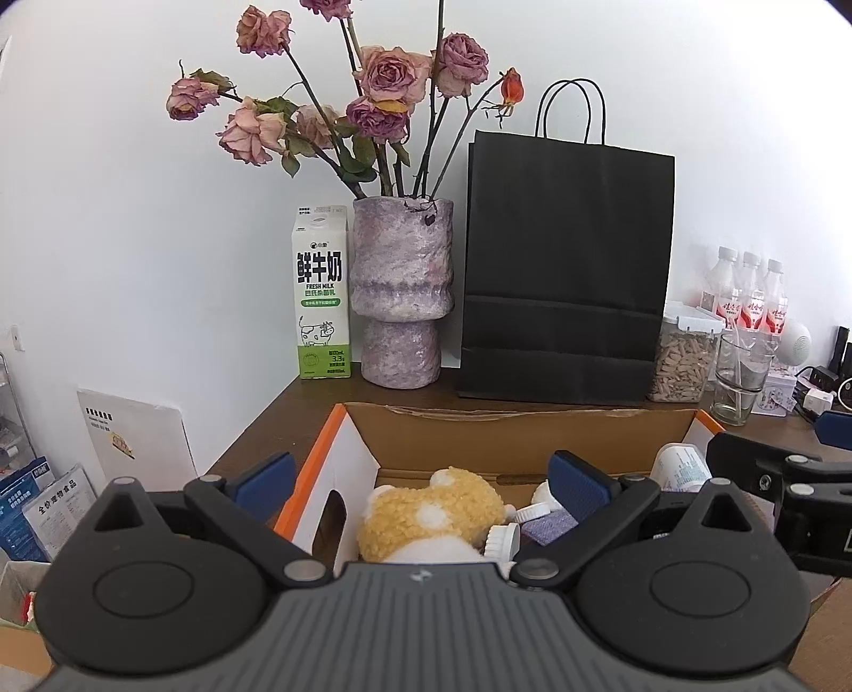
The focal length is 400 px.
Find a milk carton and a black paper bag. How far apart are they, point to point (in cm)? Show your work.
Milk carton: at (320, 287), depth ≈ 49.9 cm
Black paper bag: at (566, 274), depth ≈ 44.5 cm
Gap across the image ≈ 30.3 cm
Depth gap = 49.9 - 44.5 = 5.4 cm
Straight-line distance = sqrt(gap across the image^2 + depth gap^2) = sqrt(30.3^2 + 5.4^2) = 30.8 cm
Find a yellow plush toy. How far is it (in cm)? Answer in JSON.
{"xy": [459, 505], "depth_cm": 23.2}
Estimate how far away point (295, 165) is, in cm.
38.8
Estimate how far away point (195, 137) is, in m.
0.534
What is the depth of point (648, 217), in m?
0.398
